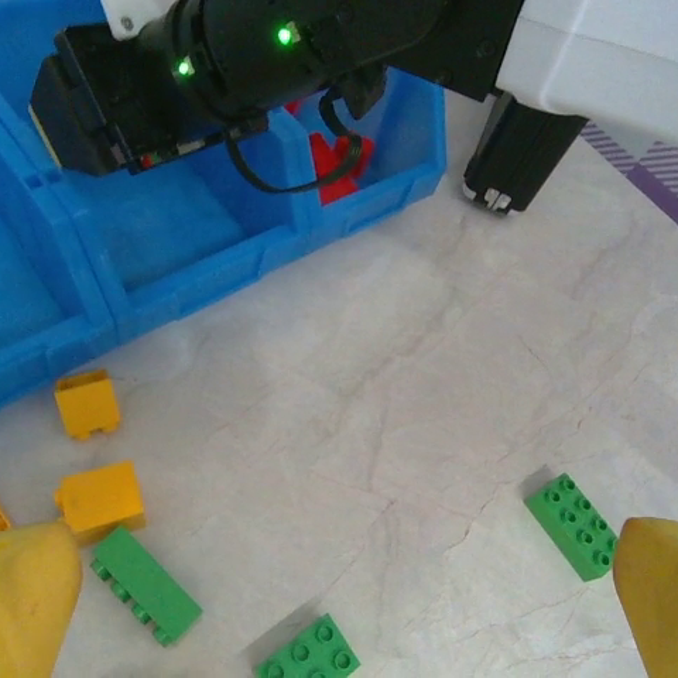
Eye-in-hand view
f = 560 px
Quick question: if the gripper goes left, does it move toward the long green brick at <318, 653>?
Yes.
Would the fingertips overshoot the long green brick at <318, 653> if the gripper advanced 200 mm?
Yes.
